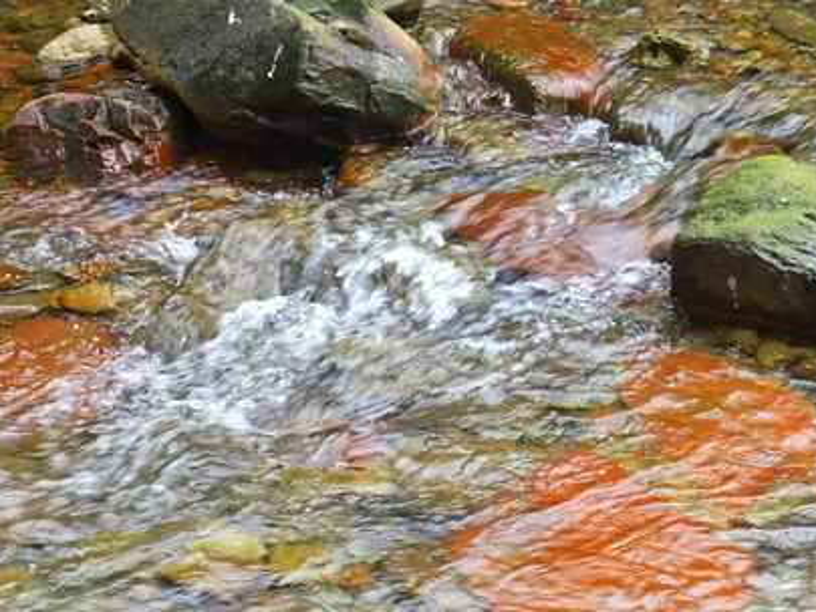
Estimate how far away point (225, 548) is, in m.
3.627
